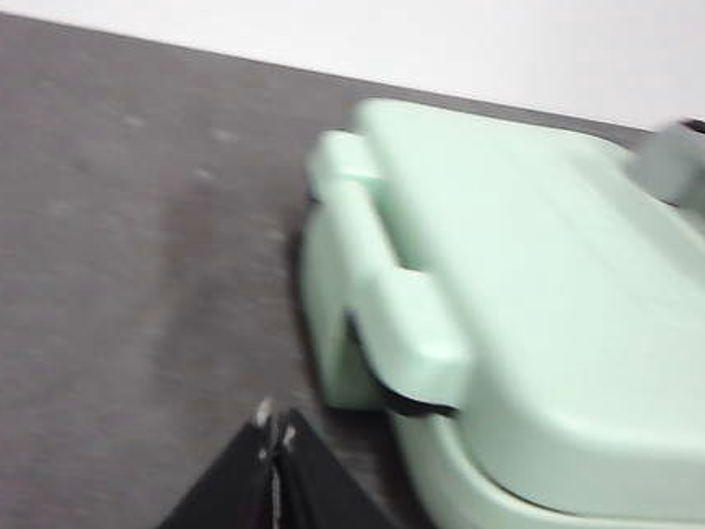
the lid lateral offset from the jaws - right 3.9 in
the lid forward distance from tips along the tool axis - 3.3 in
